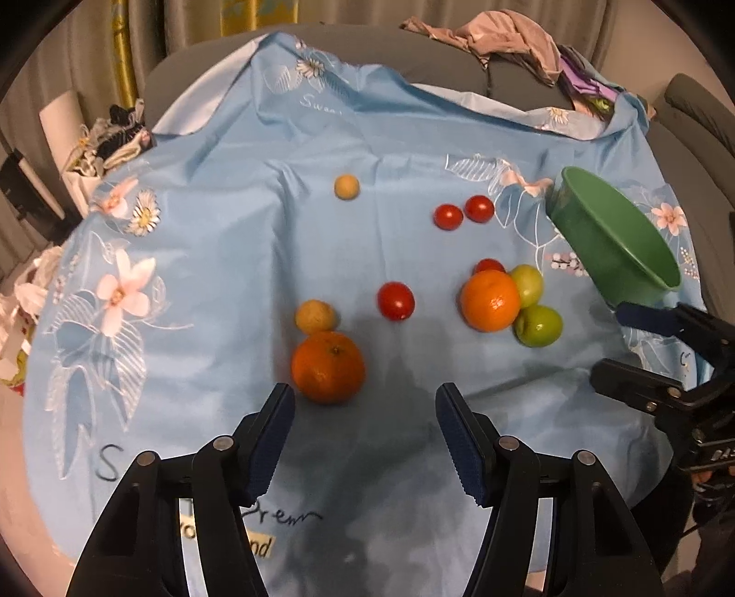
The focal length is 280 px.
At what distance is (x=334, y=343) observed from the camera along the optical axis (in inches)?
6.08

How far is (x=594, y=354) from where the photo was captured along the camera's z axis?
0.175m

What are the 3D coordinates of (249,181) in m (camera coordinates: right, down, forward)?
(-0.115, -0.131, 0.240)

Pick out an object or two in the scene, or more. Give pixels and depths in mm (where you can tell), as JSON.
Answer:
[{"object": "small orange", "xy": [327, 367], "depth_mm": 146}, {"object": "grey sofa", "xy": [440, 60]}, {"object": "tan fruit", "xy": [315, 316], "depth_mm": 178}, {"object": "blue floral cloth", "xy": [220, 256], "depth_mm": 219}]

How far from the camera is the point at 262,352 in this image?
0.155 meters

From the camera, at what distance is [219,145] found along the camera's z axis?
333 millimetres

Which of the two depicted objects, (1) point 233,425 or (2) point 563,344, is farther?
(2) point 563,344

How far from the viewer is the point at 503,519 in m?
0.046

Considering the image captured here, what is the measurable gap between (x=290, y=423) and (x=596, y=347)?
0.769 ft

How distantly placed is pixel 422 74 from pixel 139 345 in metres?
0.645

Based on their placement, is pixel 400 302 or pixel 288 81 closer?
pixel 400 302

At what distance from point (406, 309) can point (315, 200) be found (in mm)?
161

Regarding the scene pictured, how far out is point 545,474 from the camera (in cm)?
6.1

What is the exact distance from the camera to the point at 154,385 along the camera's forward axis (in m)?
0.156

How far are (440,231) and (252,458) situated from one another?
9.98 inches

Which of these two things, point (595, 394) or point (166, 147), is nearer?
point (595, 394)

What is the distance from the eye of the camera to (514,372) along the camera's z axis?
18.6 cm

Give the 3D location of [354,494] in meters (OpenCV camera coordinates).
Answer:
(-0.007, 0.100, 0.135)
